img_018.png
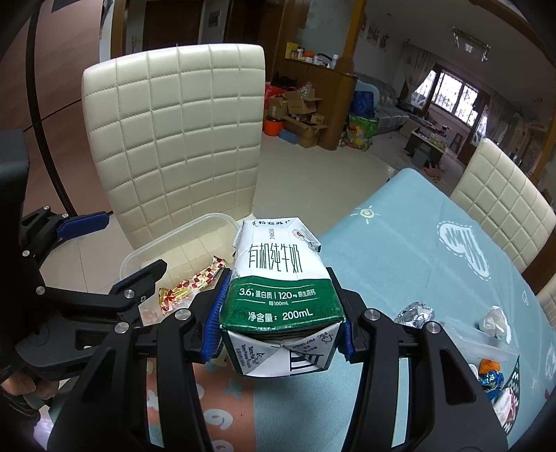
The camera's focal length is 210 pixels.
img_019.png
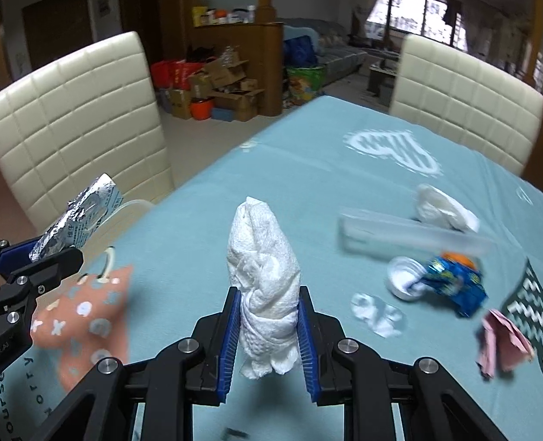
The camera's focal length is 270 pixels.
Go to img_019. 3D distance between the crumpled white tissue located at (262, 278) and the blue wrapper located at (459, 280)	18 centimetres
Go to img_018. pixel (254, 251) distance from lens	11 centimetres
